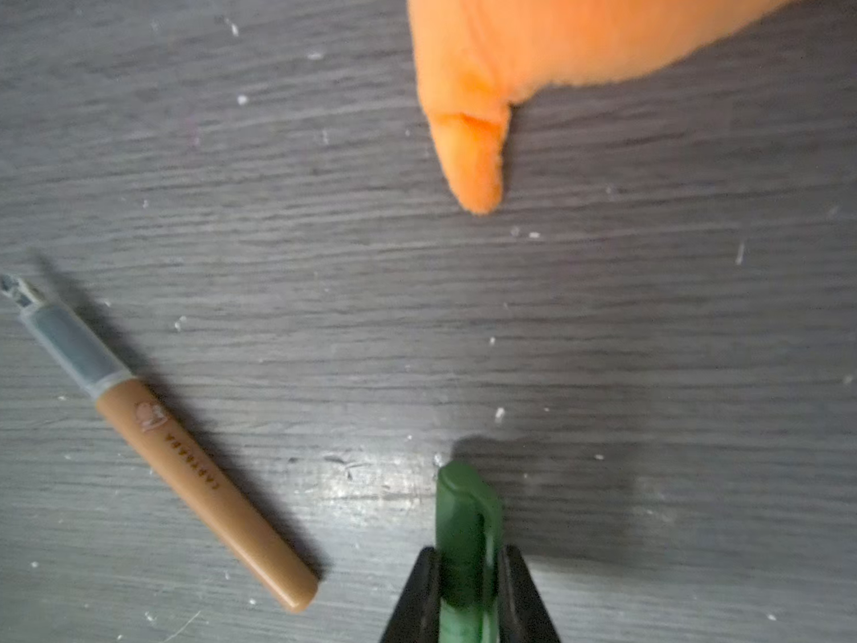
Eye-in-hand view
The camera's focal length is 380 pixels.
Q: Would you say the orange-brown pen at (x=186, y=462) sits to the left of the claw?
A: Yes.
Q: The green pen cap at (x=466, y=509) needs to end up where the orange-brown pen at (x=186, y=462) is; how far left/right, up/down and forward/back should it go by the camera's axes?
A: Left 0.080m, up 0.005m, forward 0.019m.
